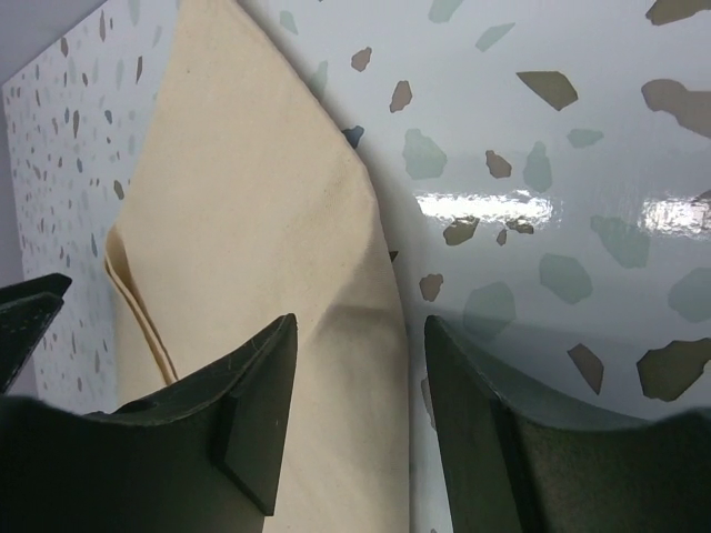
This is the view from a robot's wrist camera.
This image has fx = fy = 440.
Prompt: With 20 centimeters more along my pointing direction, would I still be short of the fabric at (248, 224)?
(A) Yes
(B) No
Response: B

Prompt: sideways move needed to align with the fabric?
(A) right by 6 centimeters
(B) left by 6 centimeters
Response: B

